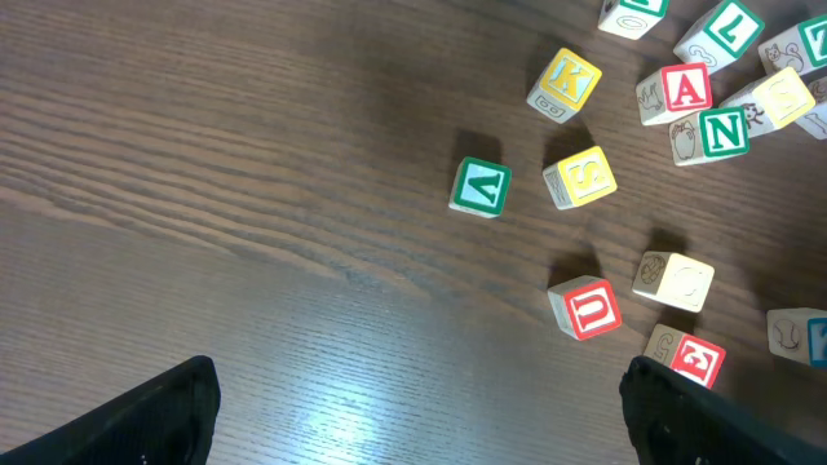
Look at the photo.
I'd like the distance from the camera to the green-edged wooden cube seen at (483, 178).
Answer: 25.7 centimeters
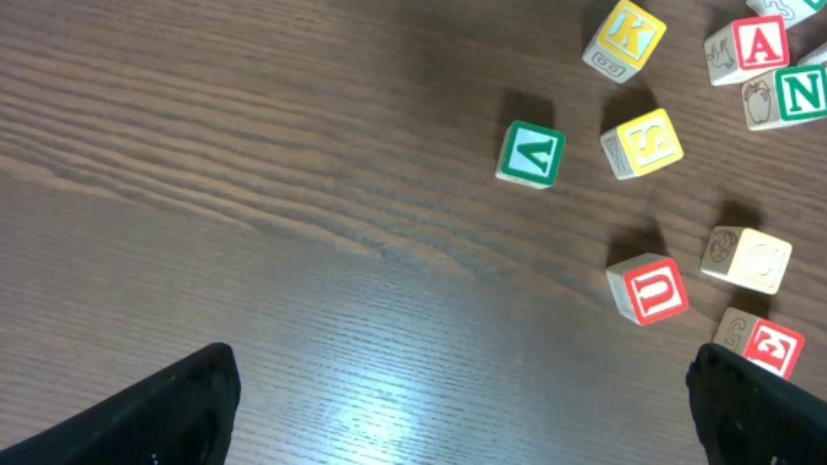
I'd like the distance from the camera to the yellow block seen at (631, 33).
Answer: 26.0 centimeters
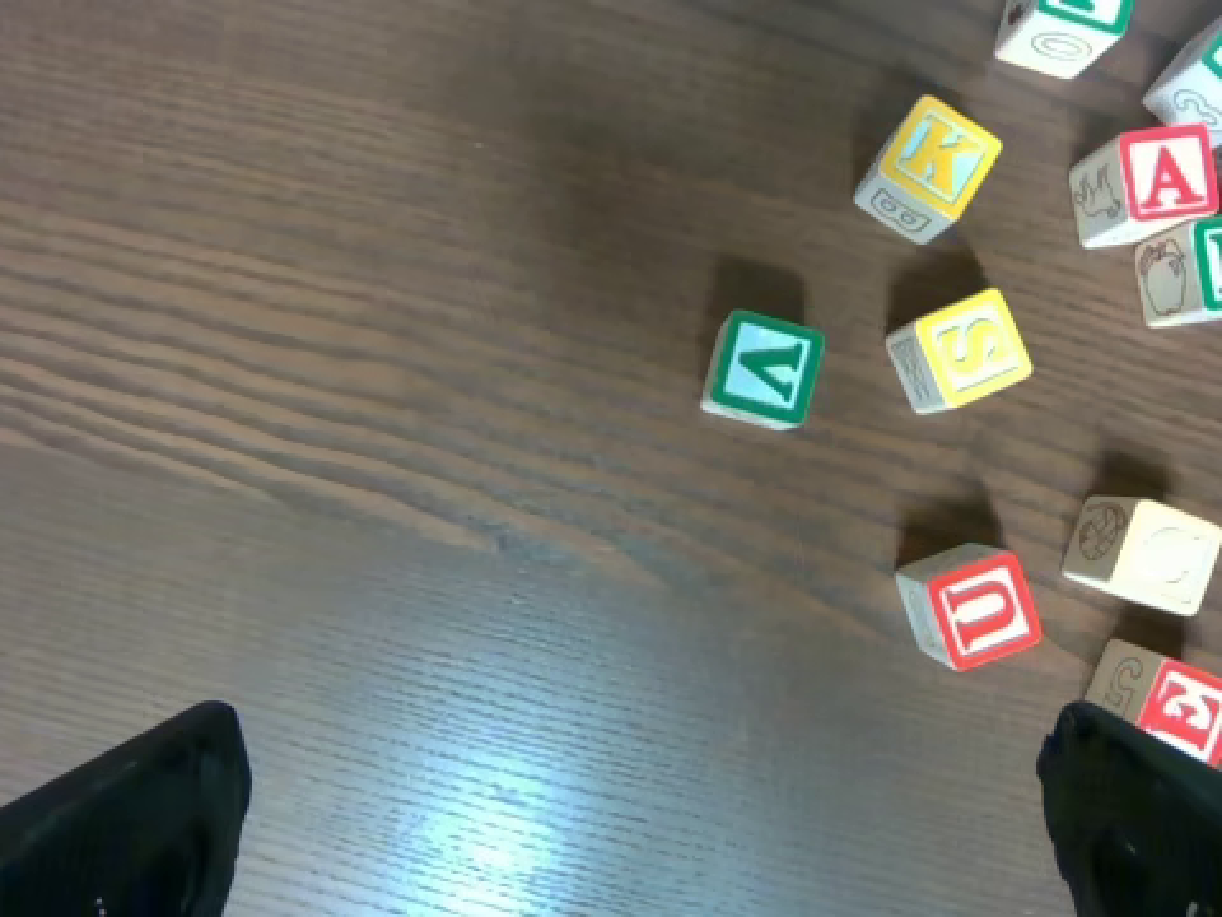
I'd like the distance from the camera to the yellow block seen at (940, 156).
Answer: 26.0 centimeters
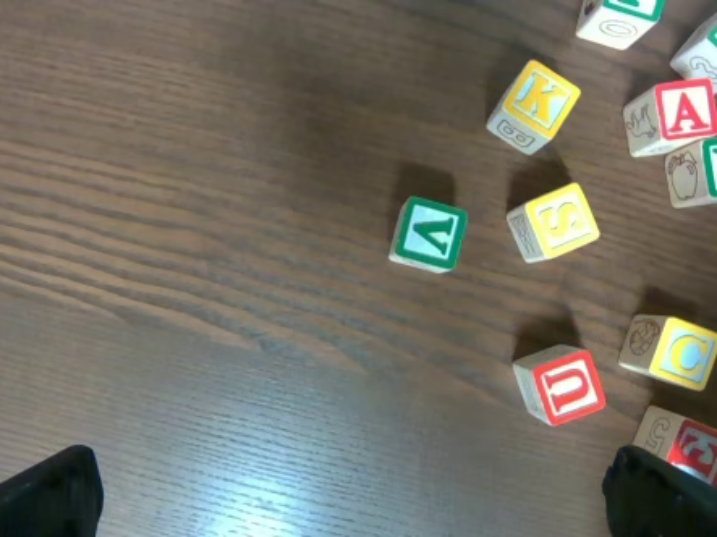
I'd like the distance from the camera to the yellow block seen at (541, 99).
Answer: 26.0 centimeters
